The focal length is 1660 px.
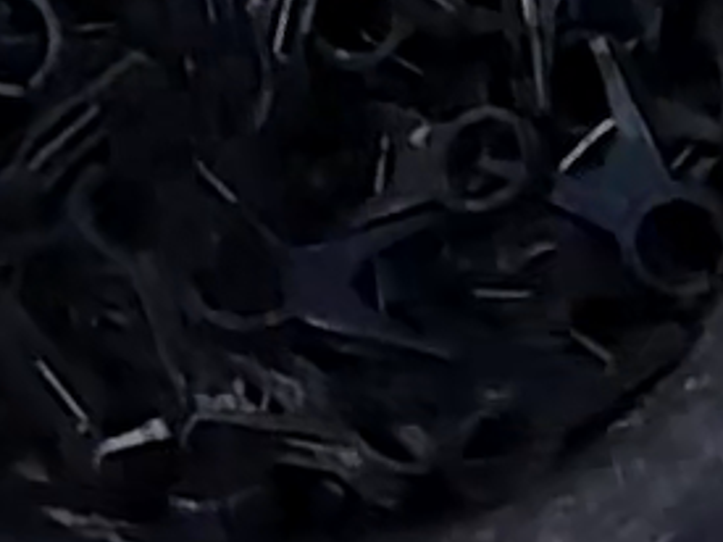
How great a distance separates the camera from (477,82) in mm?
445

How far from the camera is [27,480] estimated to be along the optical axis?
43.6 centimetres

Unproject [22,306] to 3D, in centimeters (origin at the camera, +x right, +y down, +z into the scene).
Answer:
(-8.9, 0.9, 44.4)

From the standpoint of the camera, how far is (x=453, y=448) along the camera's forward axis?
41.7cm

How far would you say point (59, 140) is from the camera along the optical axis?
16.94 inches

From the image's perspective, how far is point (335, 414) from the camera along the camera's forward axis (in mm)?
420

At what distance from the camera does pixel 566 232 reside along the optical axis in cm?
41.5

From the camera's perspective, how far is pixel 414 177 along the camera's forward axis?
42.4 cm

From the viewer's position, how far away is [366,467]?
16.25 inches

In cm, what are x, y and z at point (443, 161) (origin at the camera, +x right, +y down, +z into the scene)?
(2.1, -2.8, 41.9)

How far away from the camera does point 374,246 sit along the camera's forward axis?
1.346 feet

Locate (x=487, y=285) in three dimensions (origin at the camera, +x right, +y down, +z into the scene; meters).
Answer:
(0.032, 0.004, 0.416)
